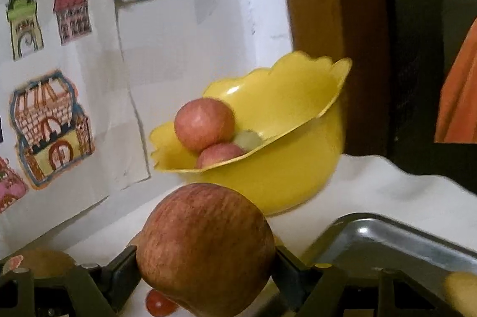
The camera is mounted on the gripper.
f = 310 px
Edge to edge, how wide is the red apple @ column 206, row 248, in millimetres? 53 millimetres
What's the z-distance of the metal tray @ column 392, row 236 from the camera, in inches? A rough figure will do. 10 inches
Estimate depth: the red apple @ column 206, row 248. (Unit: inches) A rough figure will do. 4 inches
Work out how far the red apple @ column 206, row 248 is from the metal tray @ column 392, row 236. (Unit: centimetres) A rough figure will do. 22 centimetres
